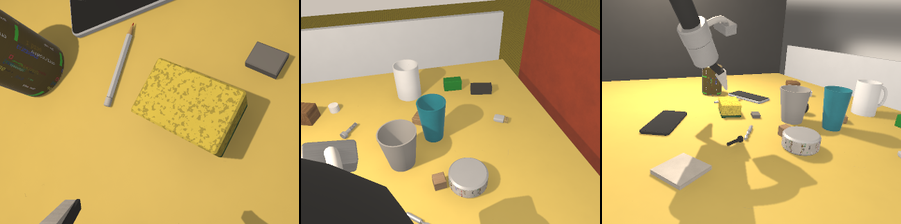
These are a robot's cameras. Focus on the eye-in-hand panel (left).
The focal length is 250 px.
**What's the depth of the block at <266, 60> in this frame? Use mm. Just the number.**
215

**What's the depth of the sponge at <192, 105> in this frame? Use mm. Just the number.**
206

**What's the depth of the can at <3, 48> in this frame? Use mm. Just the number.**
255

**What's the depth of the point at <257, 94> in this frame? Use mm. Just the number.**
223

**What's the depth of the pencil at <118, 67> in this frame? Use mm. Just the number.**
286

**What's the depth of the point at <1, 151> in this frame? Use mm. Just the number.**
336

